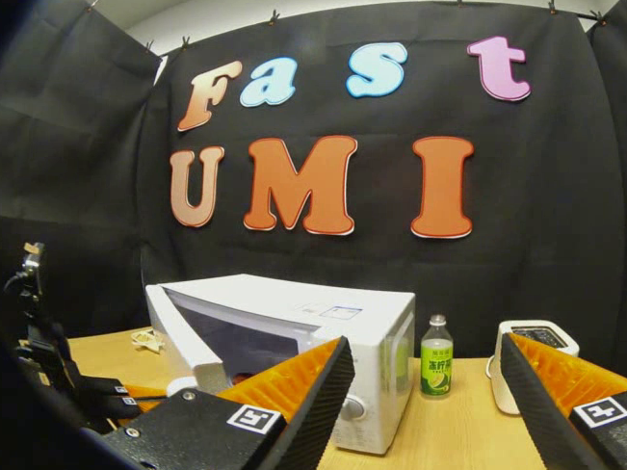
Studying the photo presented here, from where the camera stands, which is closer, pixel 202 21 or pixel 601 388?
pixel 601 388

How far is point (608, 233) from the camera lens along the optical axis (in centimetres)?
56.0

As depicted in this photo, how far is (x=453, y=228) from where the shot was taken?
0.752 m

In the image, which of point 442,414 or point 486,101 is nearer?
point 442,414

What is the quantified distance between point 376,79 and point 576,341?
43.01 inches

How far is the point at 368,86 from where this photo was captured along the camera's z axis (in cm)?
82.8

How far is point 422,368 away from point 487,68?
94.6 cm

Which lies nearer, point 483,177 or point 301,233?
point 483,177

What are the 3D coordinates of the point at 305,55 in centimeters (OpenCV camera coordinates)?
(-8.1, -70.3, 92.9)

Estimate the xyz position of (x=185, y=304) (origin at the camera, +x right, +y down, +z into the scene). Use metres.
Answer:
(-0.229, 0.136, 0.486)

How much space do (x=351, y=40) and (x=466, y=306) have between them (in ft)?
3.423

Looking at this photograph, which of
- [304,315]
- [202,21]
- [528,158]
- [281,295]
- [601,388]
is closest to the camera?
[601,388]

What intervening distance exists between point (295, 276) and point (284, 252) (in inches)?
3.39

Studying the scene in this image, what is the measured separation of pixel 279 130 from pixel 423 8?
0.730m

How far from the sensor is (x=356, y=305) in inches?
19.02

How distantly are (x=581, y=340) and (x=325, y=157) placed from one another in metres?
0.978

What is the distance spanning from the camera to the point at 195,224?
107.4 cm

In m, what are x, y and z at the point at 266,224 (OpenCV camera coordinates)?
(-0.147, -0.032, 0.945)

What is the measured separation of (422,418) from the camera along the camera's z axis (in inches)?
17.67

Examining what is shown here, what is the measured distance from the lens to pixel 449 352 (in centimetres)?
50.8

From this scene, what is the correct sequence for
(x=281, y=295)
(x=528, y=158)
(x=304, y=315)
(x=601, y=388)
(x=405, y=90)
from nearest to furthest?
(x=601, y=388) < (x=304, y=315) < (x=281, y=295) < (x=528, y=158) < (x=405, y=90)

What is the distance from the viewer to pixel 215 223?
103.2 centimetres

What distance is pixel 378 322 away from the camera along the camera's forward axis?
1.310ft
